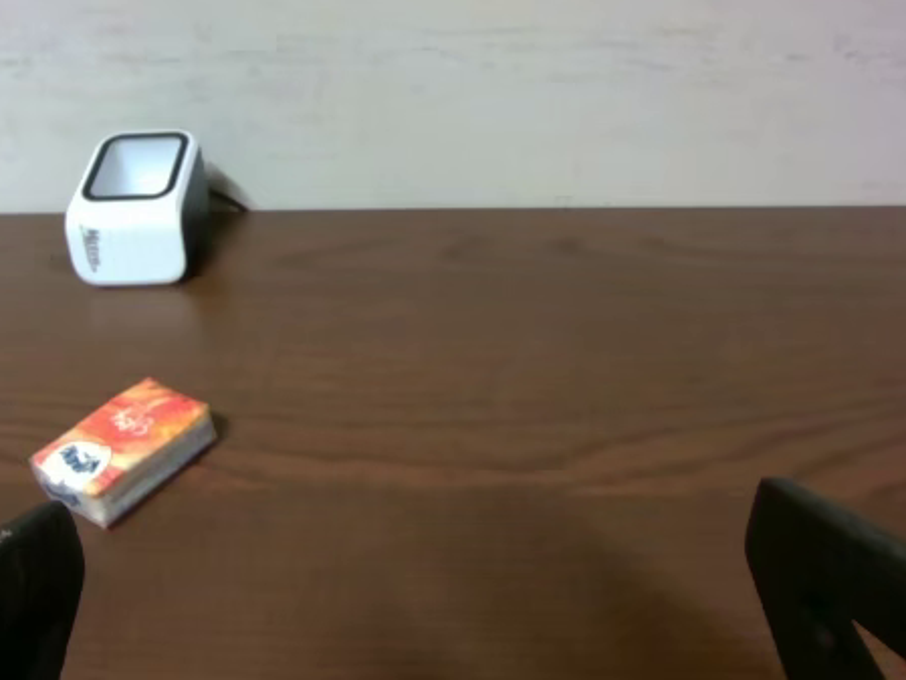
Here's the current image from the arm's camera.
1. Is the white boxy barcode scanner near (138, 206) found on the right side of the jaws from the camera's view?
no
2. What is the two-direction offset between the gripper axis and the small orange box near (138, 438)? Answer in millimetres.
left by 127 and down by 113
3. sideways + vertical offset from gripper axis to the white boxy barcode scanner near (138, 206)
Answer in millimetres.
left by 193 and down by 55
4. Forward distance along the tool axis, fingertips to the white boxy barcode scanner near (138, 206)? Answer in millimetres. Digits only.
392
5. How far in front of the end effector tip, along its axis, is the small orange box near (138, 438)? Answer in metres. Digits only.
0.187
